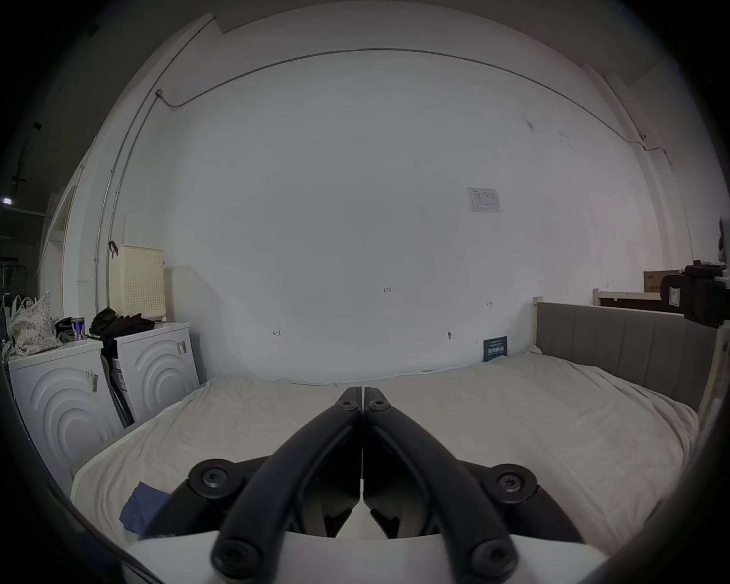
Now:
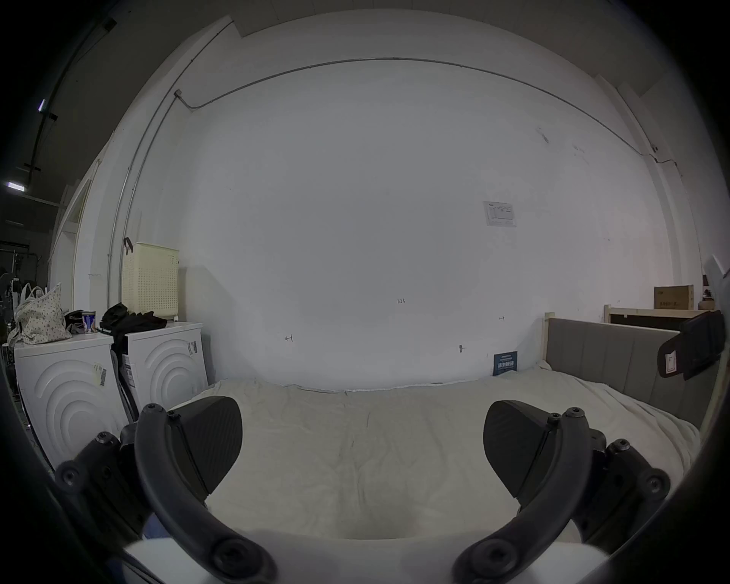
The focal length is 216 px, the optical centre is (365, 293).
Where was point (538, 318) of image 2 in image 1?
[527, 303]
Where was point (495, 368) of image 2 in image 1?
[486, 354]
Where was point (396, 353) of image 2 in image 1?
[384, 342]
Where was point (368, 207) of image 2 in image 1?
[350, 197]
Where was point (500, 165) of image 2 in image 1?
[484, 151]
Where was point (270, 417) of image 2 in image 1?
[261, 412]
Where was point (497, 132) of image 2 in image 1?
[481, 119]
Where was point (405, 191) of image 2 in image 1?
[387, 180]
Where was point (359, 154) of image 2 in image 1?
[340, 145]
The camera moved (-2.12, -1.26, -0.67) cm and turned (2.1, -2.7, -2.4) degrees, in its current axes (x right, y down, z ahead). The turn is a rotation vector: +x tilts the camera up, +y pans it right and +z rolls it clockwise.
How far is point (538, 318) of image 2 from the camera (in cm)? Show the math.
In image 1: (527, 303)
Lens distortion: too large to triangulate
Depth ≈ 107.8 cm
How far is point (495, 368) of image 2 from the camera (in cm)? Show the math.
In image 1: (486, 354)
Lens distortion: too large to triangulate
Depth ≈ 108.7 cm
